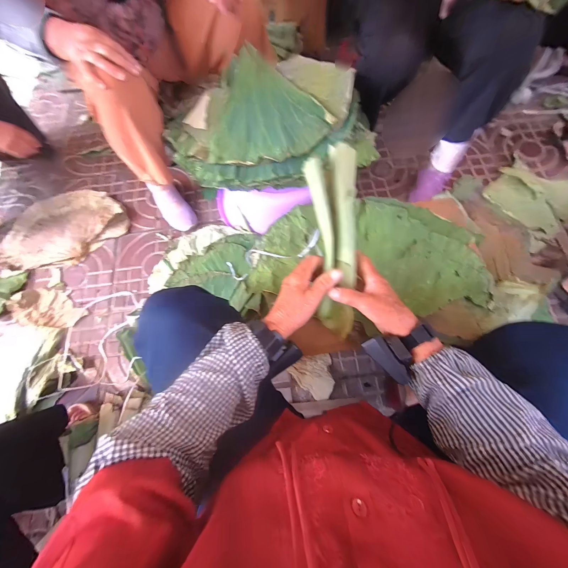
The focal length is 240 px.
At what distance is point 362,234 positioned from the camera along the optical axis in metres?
0.571

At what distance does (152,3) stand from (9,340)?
3.761ft

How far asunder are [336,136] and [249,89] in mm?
280

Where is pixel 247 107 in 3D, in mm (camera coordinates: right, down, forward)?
(-104, -502, 686)

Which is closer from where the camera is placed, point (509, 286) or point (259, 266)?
point (259, 266)

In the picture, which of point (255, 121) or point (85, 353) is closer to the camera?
point (255, 121)

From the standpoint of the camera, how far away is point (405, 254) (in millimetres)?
552

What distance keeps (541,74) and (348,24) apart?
2.855ft

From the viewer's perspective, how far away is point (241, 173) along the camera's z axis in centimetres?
66.5

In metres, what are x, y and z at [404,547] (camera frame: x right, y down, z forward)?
(0.090, 0.197, 0.181)

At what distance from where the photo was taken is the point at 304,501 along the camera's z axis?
0.205m

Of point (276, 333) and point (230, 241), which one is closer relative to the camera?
point (276, 333)

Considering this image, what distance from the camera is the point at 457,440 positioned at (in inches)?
11.67

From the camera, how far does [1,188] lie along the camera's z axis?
104.8 cm

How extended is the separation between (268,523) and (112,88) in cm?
83.7

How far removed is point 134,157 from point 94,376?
0.702 meters

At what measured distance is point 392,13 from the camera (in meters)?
0.602

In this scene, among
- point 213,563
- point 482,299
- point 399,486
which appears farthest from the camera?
point 482,299

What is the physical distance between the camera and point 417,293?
0.517 meters

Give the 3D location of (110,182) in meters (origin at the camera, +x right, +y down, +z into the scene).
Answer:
(-0.749, -0.438, 1.045)

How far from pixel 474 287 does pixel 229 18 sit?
91.6cm

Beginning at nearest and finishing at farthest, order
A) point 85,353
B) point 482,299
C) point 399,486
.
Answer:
point 399,486, point 482,299, point 85,353

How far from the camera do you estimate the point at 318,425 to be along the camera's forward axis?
310 mm
